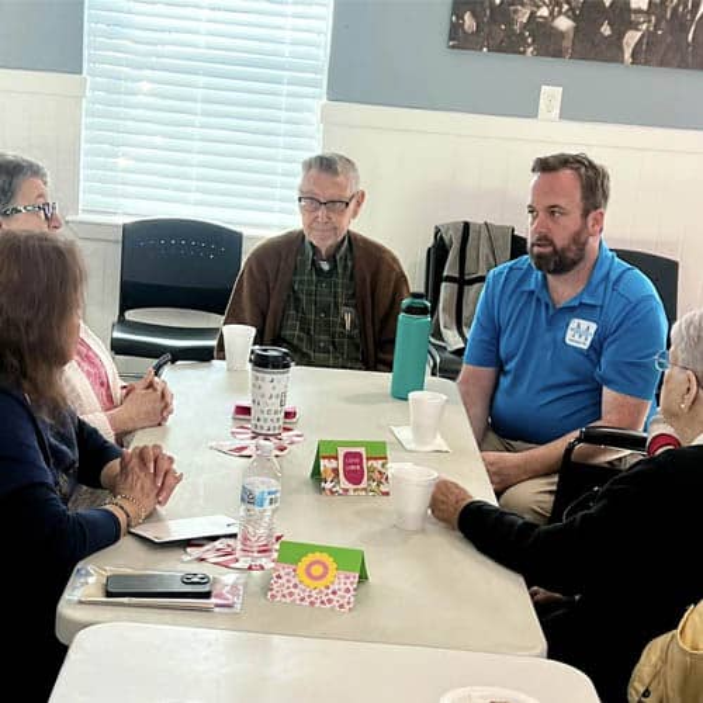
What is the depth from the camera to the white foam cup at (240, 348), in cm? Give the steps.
Edges: (238, 324), (238, 371)
Real span across the view ≈ 11.8 cm
Span in pixels = 371 − 324 = 47 px
Focal length ≈ 1010 px
Distance from the camera = focal length × real span ÷ span in pixels = 1010 × 11.8 ÷ 47 = 253.6 cm
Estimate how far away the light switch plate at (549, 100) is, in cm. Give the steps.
Edges: (551, 85), (548, 120)
Real span across the view ≈ 13.9 cm
Span in pixels = √((551 − 548)² + (120 − 85)²) = 35 px
Distance from the camera = focal length × real span ÷ span in pixels = 1010 × 13.9 ÷ 35 = 401.1 cm
